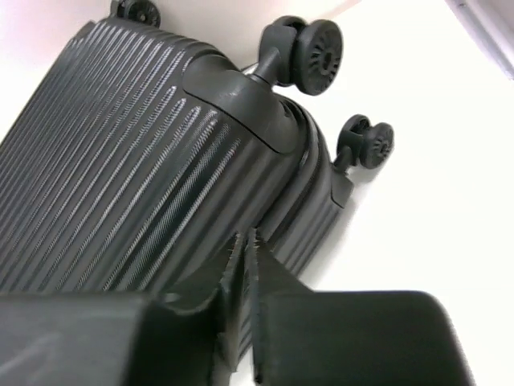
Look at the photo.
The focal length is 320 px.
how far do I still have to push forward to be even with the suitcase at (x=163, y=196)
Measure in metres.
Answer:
0.053 meters
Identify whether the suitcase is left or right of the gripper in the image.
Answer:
left
